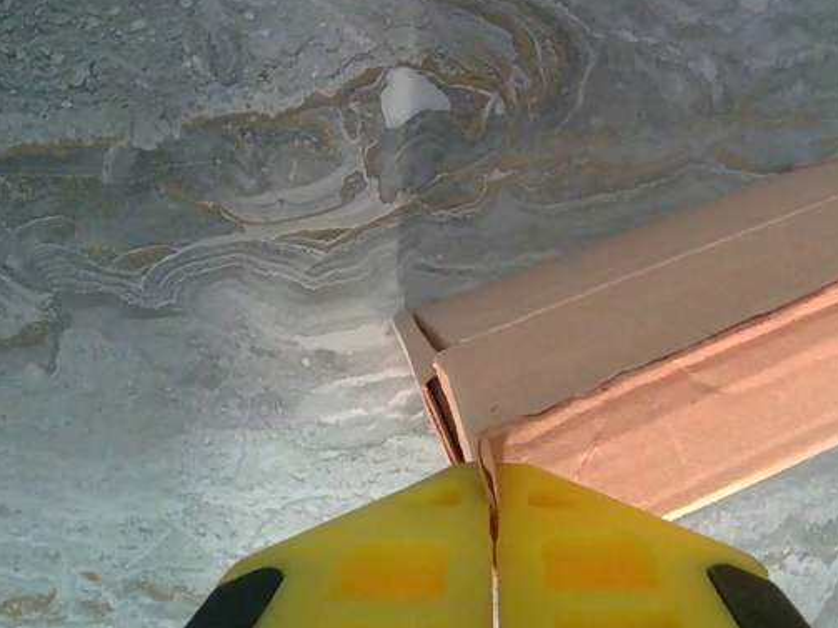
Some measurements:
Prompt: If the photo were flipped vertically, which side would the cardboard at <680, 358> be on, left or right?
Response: right

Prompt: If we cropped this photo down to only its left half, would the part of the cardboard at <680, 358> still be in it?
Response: no

